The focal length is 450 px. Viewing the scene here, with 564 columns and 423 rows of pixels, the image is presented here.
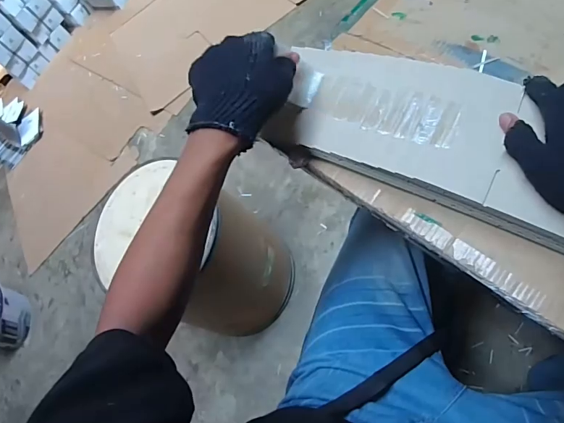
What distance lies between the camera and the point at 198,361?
4.402ft

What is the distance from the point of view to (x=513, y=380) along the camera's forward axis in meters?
0.983

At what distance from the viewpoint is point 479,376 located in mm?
1042

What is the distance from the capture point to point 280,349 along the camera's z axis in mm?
1269

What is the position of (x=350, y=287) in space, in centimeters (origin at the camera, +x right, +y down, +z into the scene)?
(10.0, 11.2, 64.1)

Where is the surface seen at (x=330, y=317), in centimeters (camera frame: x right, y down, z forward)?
(6.9, 15.3, 62.6)

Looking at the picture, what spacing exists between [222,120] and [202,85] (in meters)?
0.057

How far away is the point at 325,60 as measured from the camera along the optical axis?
0.521 meters

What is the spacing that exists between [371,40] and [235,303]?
875 millimetres

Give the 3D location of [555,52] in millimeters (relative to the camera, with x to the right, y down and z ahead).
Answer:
(326, -190, 434)

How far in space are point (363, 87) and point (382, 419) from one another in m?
0.393

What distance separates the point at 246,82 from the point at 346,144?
0.410ft

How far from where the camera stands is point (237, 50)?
0.414 metres

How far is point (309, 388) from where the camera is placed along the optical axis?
0.567 meters

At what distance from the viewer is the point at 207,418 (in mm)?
1262

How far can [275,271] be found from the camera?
1211 mm

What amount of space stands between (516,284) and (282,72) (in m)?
0.310
